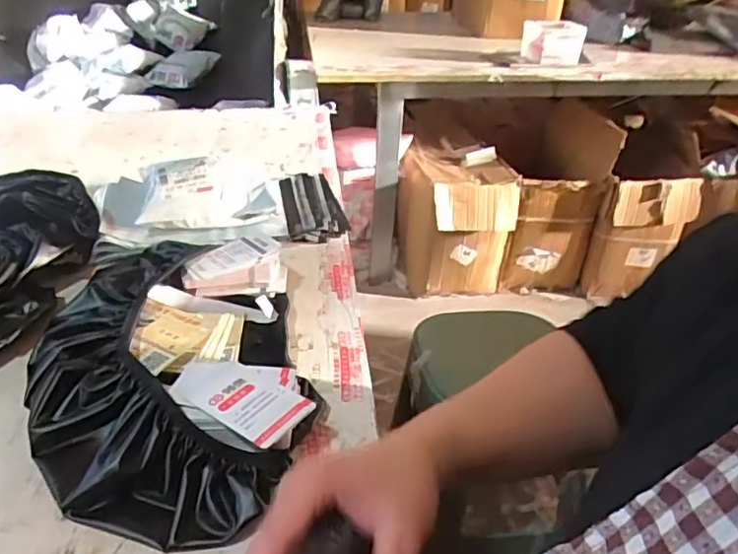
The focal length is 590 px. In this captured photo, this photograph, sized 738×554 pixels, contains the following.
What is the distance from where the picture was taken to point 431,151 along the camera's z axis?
2240mm

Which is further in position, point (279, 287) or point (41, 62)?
point (41, 62)

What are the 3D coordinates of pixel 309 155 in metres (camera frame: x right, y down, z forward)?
(-0.112, -0.229, 1.111)

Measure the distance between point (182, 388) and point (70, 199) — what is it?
0.371 m

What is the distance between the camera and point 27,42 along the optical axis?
177.7cm

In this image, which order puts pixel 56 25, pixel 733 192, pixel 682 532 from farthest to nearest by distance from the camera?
pixel 733 192
pixel 56 25
pixel 682 532

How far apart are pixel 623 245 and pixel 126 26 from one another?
183.0 cm

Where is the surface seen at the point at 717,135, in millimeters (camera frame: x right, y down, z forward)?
(1339, -545, 2378)

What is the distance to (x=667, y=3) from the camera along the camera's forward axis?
225.1 cm

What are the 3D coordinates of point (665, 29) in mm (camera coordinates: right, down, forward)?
(1070, -897, 2222)

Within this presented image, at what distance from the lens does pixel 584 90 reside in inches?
76.95

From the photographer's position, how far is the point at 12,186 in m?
0.721

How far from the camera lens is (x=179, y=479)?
18.24 inches

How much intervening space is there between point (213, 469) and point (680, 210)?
1983 mm

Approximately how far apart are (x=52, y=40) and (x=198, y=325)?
1.618 meters

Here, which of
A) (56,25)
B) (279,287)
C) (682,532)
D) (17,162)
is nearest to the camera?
(682,532)

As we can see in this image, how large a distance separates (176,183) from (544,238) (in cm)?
155.5

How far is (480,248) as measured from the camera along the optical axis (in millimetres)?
2076

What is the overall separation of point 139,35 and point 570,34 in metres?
1.407

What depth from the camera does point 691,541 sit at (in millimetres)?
231

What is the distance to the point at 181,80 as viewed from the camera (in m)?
1.764

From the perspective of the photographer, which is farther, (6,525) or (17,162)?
(17,162)

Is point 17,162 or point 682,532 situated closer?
point 682,532
